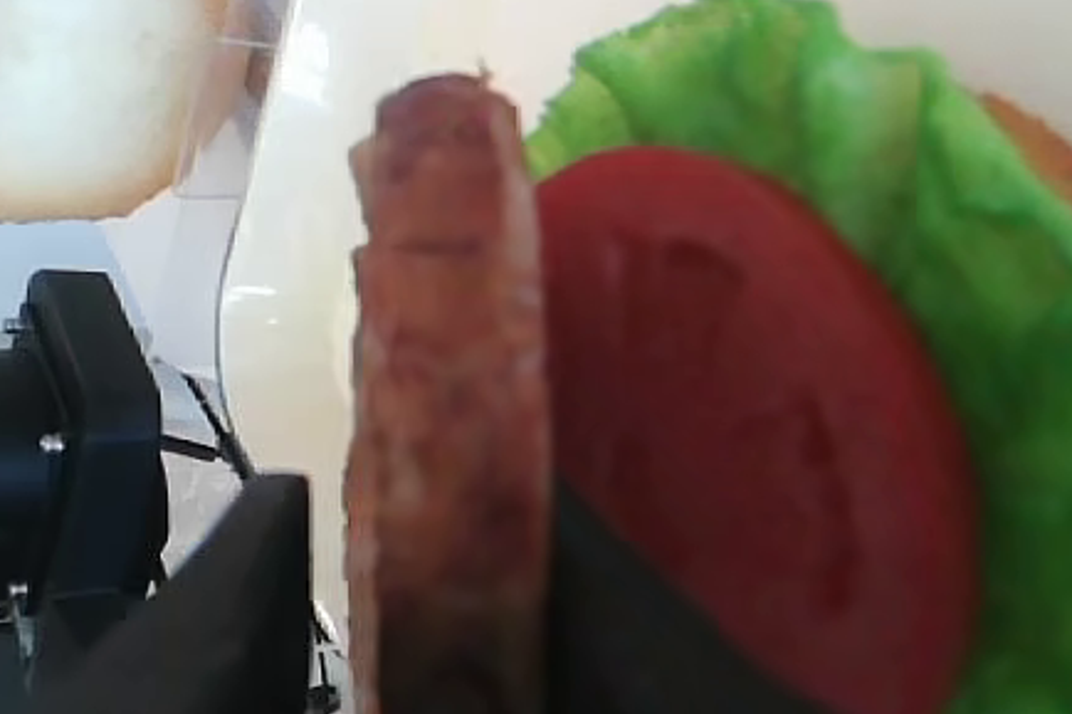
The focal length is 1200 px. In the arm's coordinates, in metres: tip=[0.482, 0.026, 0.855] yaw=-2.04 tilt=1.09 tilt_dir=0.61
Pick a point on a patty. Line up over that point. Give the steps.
Patty: at (450, 569)
Where the gripper would land: (665, 530)
Offset right in the image ~ 0.022 m (as if seen from straight overhead; perspective puts the point's pixel left of the landing spot)
Offset up in the image ~ 0.002 m
Image right, in the arm's axes = (cos(yaw), sin(yaw)) = (cos(-2.04), sin(-2.04)) = (-0.452, -0.892)
Image up, in the arm's axes = (-sin(yaw), cos(yaw)) = (0.892, -0.452)
Move = offset right * image right + offset up * image up = 0.022 * (-0.452, -0.892) + 0.002 * (0.892, -0.452) = (-0.008, -0.021) m
New position = tip + move = (0.482, 0.026) + (-0.008, -0.021) = (0.474, 0.005) m
Distance to move = sqrt((-0.008)**2 + (-0.021)**2) = 0.022 m
Lined up before the move (within 0.02 m)? 0.022 >= 0.02, so no
